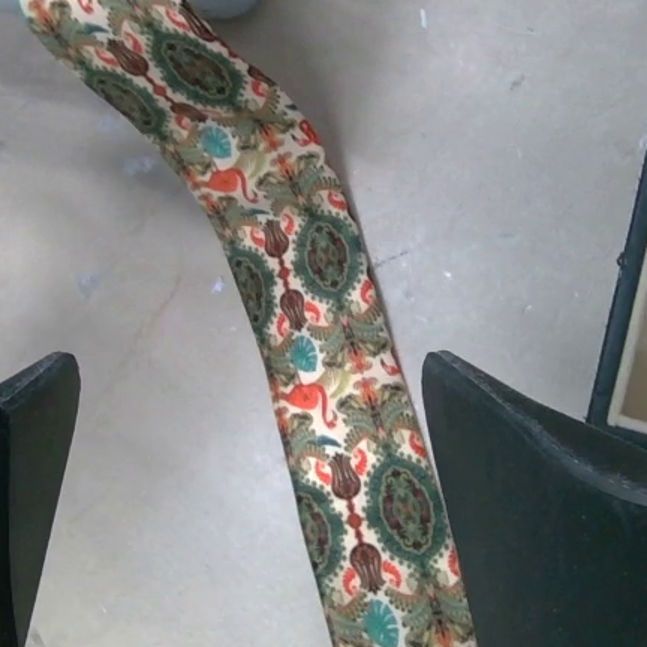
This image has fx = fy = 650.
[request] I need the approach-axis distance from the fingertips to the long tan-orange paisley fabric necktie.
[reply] Approx. 143 millimeters.
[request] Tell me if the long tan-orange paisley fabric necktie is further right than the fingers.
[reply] No.
